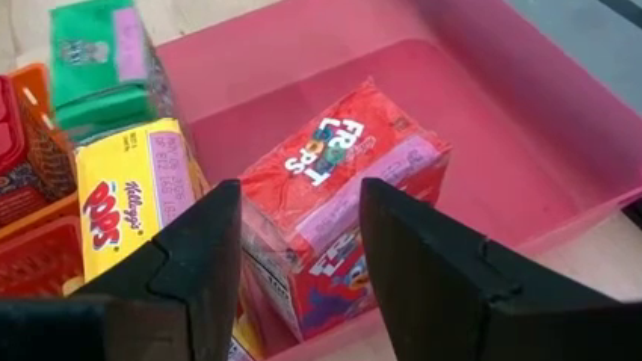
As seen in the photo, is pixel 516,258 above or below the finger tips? below
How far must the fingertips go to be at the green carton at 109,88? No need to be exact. approx. 0.12 meters
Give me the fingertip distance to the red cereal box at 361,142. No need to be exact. approx. 0.06 meters
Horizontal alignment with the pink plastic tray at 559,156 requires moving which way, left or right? right
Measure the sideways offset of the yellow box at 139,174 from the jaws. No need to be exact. left: 0.05 meters
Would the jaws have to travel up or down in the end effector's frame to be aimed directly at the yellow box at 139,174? down
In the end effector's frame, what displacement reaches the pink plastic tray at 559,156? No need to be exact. right: 0.16 meters, down: 0.06 meters and forward: 0.15 meters
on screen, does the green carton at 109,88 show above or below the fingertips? above
